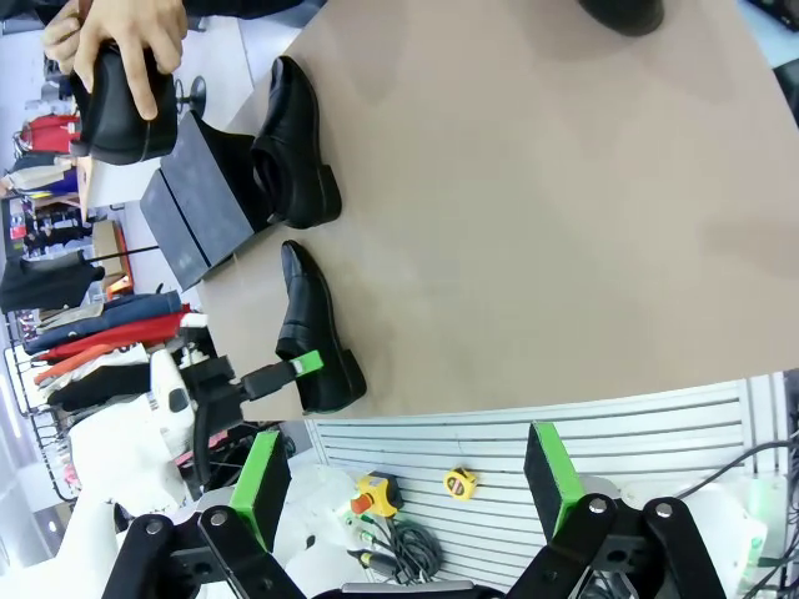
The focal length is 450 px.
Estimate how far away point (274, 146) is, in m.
0.55
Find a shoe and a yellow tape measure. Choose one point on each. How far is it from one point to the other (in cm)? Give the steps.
Shoe: at (328, 389), depth ≈ 65.0 cm
Yellow tape measure: at (458, 481), depth ≈ 76.0 cm
Gap in the image plane ≈ 28.1 cm
Depth gap = 76.0 - 65.0 = 11.0 cm
Total distance = √(gap in the image plane² + depth gap²) = √(28.1² + 11.0²) = 30.2 cm
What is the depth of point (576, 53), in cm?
34.0
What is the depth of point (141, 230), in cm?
504.4
